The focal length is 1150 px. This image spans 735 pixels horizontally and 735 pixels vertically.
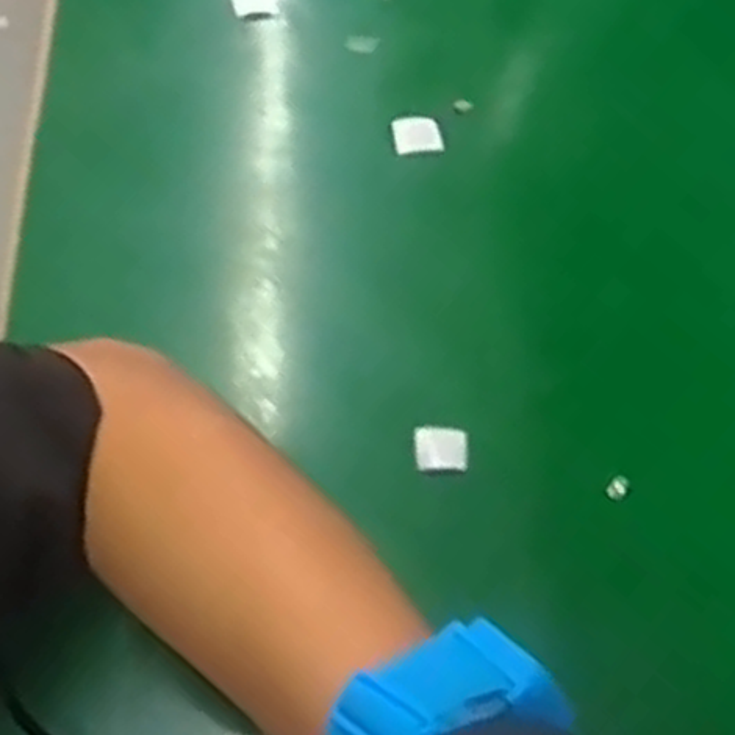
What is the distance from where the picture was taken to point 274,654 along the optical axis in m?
0.322

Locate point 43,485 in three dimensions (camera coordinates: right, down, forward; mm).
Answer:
(-83, 30, 311)

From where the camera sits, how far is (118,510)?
0.329 meters

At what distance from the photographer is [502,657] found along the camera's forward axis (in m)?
0.274

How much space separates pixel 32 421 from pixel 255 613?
0.080 m

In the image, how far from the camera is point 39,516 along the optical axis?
12.47 inches

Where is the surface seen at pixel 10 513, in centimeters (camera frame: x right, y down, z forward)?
(-9.1, 3.7, 30.9)

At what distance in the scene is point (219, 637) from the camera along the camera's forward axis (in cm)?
32.5

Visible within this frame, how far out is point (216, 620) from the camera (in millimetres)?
326

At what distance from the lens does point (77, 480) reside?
0.323 m

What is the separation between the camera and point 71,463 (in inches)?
12.60

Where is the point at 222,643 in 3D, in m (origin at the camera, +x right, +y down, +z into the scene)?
(-0.038, 0.074, 0.325)

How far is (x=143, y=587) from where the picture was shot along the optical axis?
1.077 ft
